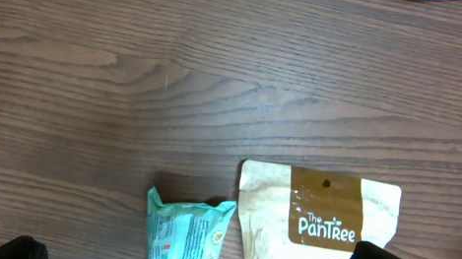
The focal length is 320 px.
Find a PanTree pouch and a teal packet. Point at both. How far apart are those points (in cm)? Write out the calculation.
PanTree pouch: pixel (322, 230), depth ≈ 27.2 cm
Teal packet: pixel (179, 254), depth ≈ 27.4 cm
Offset in the image plane ≈ 12.3 cm
Depth offset = 27.4 - 27.2 = 0.2 cm
Straight-line distance = √(offset in the image plane² + depth offset²) = √(12.3² + 0.2²) = 12.3 cm
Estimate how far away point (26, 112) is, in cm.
28.8
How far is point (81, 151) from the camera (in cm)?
29.2
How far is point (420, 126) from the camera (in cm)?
29.7
